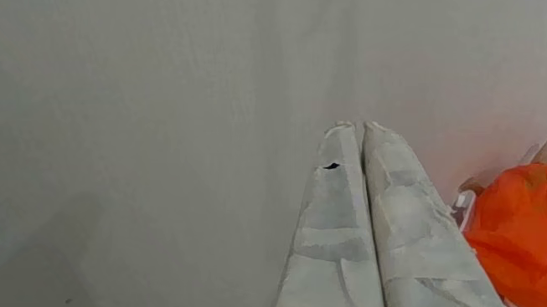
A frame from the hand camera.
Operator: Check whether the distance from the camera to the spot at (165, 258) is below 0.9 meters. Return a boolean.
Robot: true
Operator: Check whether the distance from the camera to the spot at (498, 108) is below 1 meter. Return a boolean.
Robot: true
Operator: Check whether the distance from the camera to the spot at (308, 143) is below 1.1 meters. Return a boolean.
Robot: true
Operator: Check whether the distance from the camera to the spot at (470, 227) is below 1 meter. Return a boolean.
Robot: true
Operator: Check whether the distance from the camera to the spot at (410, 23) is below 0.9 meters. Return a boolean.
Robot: true
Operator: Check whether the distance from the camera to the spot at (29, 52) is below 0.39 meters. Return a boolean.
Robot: true
